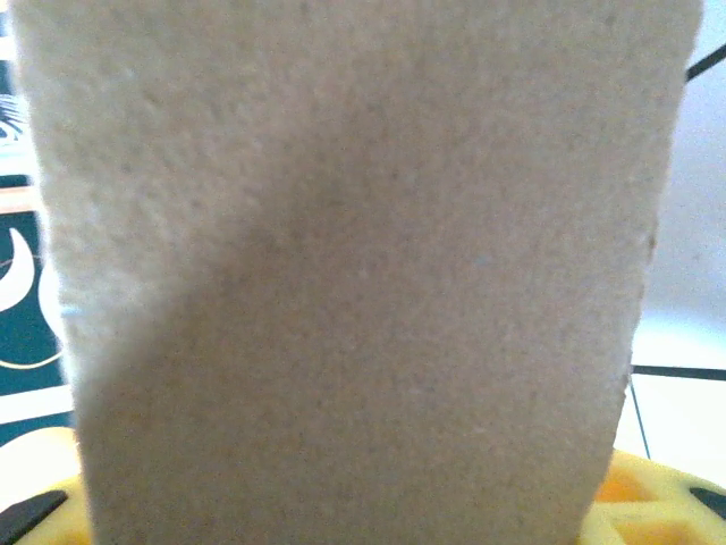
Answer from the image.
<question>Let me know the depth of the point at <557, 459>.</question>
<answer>roughly 6.1 cm</answer>
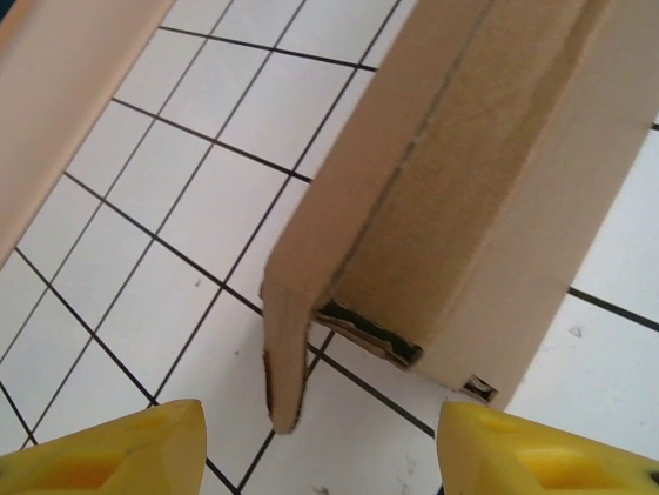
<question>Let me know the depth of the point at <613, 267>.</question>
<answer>roughly 23.4 cm</answer>
